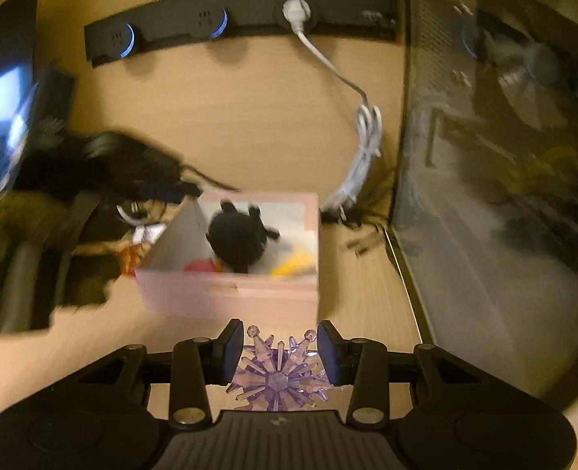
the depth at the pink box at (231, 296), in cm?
about 30.0 centimeters

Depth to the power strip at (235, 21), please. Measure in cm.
about 34.1 centimeters

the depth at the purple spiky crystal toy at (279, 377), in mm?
about 118 millimeters

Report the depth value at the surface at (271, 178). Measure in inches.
about 19.5 inches

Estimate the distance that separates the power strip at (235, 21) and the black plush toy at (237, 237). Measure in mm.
about 304 millimeters

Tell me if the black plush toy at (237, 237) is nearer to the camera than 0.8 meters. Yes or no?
yes

